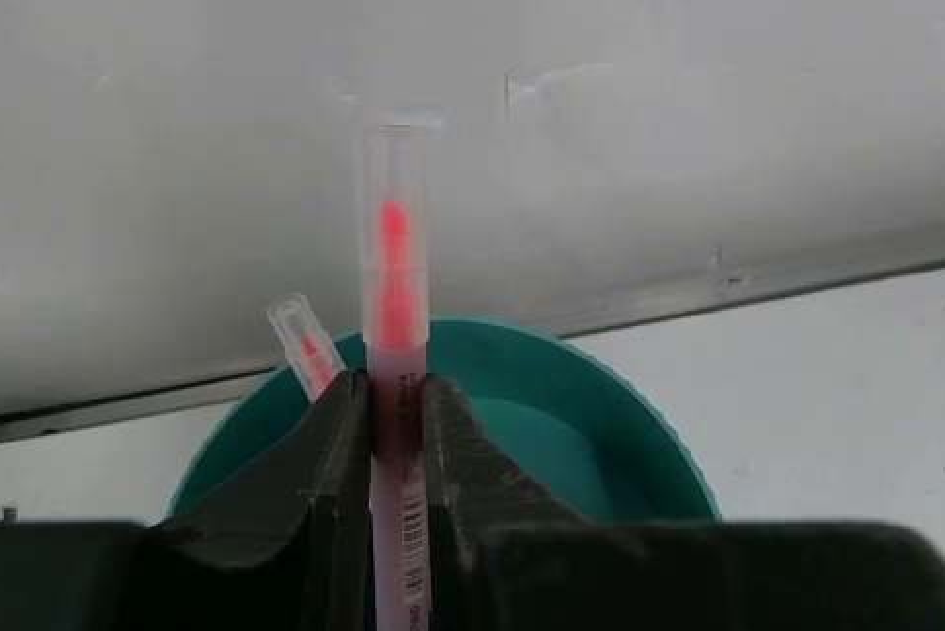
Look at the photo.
Please report the distance between the fingertips and the pale pink pen seen at <393, 178>. Round it. Answer: 4 cm.
teleop check: sideways distance from claw to the teal round container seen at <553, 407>? Round it. Answer: 4 cm right.
How much does the wrist need to advance for the fingertips to be even with the teal round container? Round it. Answer: 5 cm.
